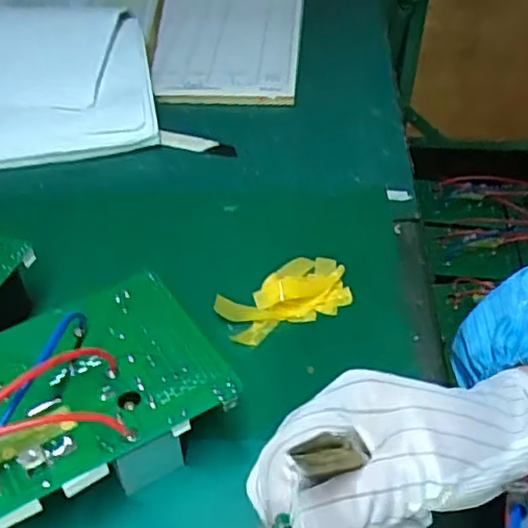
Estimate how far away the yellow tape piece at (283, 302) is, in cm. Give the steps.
Opposite edges: (220, 317), (345, 268)
Physical size ≈ 9.3 cm
Size in pixels = √((345 - 220)² + (317 - 268)²) = 134 px
Focal length ≈ 660 px
Distance = focal length × physical size / size in pixels = 660 × 9.3 / 134 = 45.8 cm
